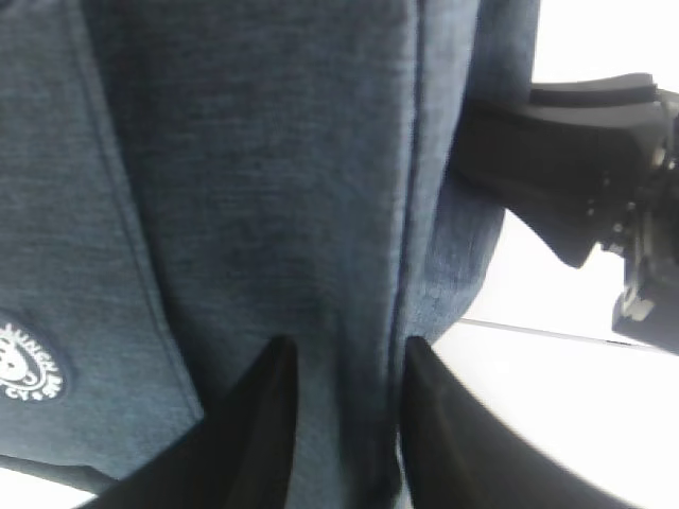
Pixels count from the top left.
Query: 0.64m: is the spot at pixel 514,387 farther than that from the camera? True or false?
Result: True.
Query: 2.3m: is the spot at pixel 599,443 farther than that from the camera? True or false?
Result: False.
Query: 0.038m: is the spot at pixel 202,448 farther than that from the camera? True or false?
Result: True.
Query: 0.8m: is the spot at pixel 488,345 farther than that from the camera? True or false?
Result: True.
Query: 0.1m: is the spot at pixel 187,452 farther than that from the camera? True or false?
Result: False.
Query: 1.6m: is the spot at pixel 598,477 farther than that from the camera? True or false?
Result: False.
